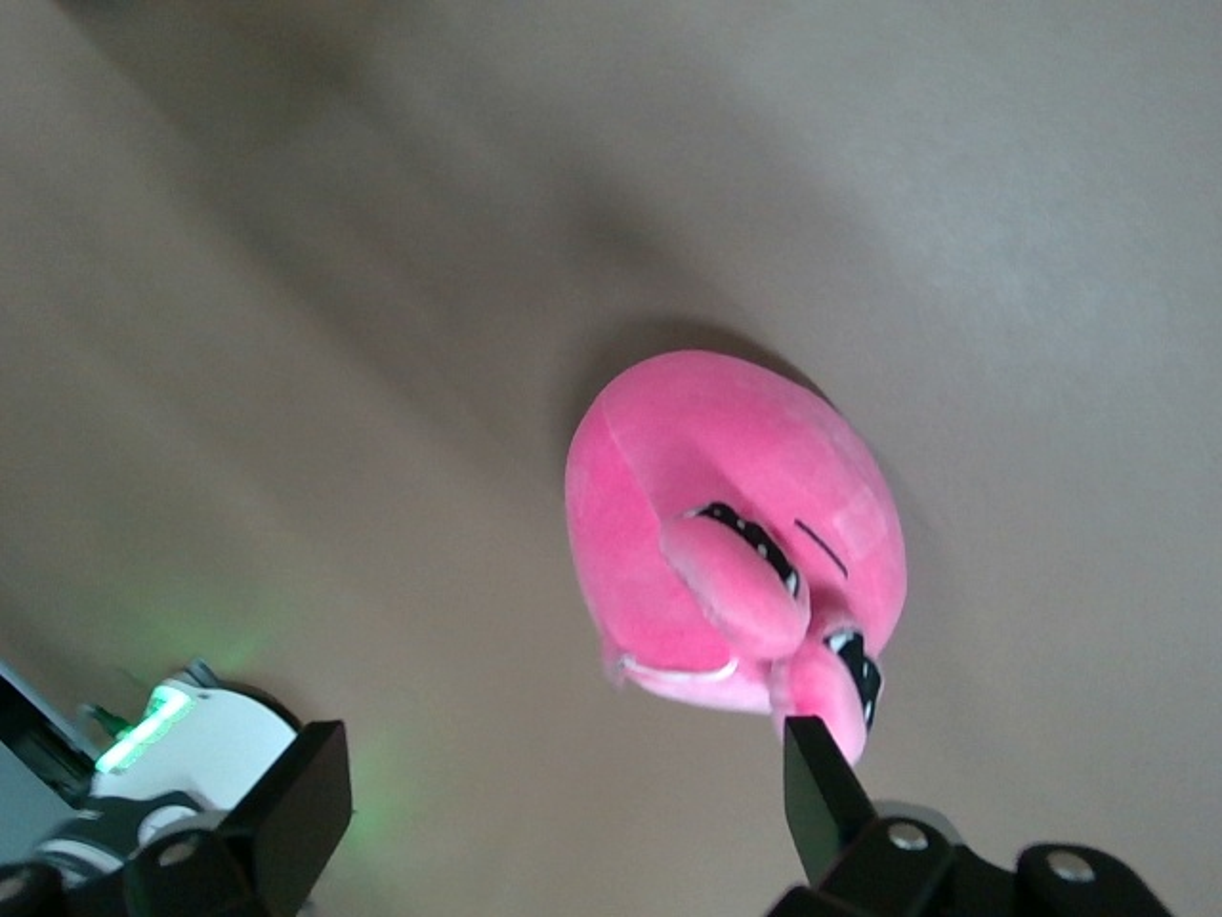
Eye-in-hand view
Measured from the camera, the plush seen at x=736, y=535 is 25.7cm away.
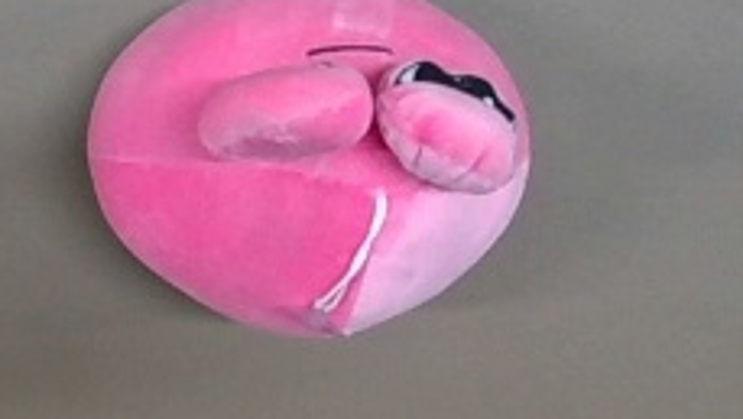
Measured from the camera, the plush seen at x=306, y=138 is 42.7cm away.
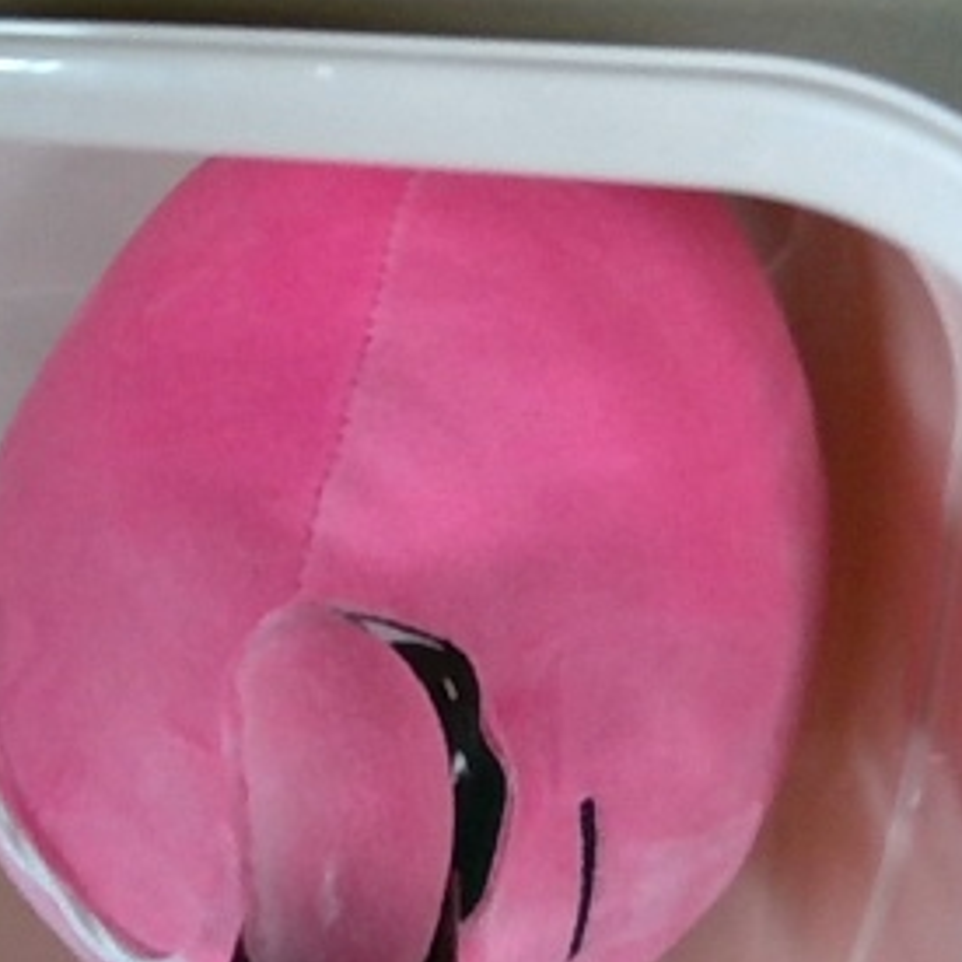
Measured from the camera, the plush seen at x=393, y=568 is 16.2cm away.
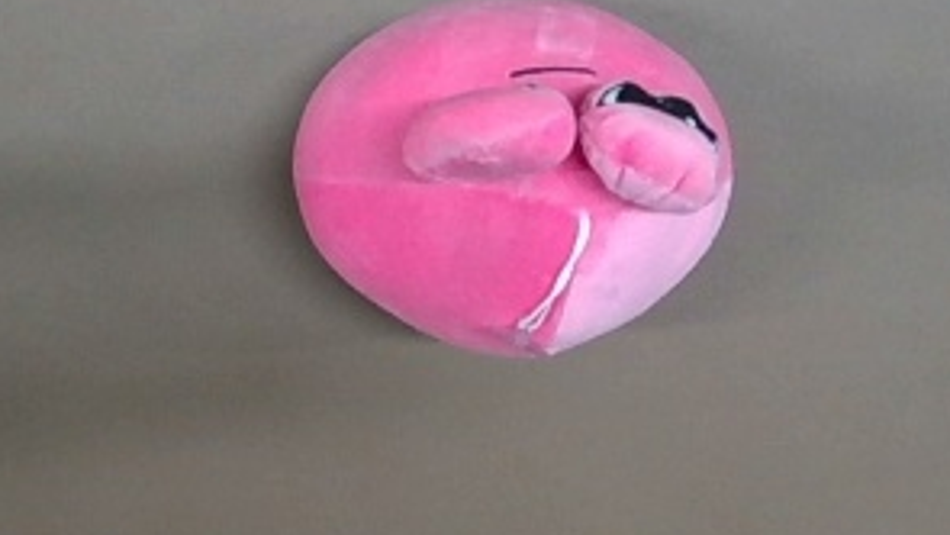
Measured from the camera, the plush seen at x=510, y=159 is 42.5cm away.
